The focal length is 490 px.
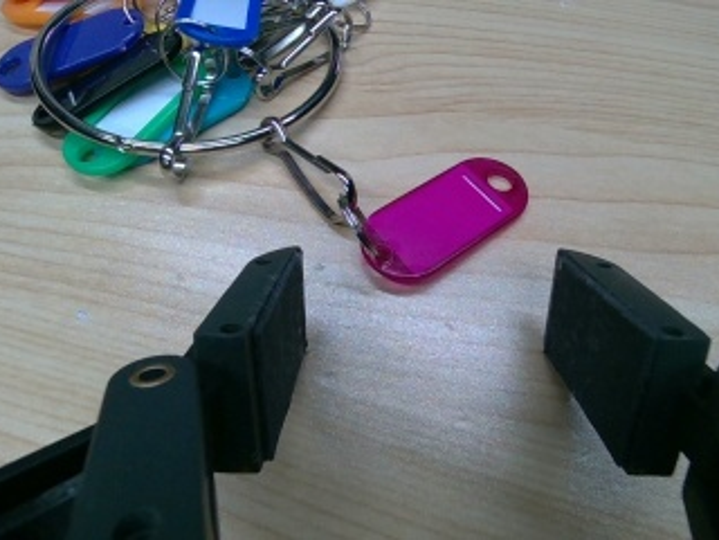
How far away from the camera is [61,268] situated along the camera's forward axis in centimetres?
12.2

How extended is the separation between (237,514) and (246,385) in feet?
0.134

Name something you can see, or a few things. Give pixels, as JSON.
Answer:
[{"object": "large metal ring", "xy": [219, 145]}]

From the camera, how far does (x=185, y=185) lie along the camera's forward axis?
0.437ft

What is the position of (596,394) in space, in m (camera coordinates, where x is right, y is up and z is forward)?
(0.038, -0.020, 0.077)

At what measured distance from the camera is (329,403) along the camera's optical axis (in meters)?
0.103

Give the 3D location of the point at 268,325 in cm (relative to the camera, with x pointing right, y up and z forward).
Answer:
(-1.3, -0.8, 7.3)

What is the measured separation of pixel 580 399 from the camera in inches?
3.20

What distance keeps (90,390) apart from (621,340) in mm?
104

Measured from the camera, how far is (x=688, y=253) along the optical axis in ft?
0.385

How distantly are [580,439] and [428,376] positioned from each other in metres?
0.034

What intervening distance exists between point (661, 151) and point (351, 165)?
0.289 feet

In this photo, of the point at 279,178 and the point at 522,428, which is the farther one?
the point at 279,178

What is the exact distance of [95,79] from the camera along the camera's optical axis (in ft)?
0.473

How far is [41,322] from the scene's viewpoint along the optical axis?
11.5 centimetres

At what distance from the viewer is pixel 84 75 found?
14.6 cm

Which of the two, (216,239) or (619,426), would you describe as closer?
(619,426)

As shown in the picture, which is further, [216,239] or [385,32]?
[385,32]
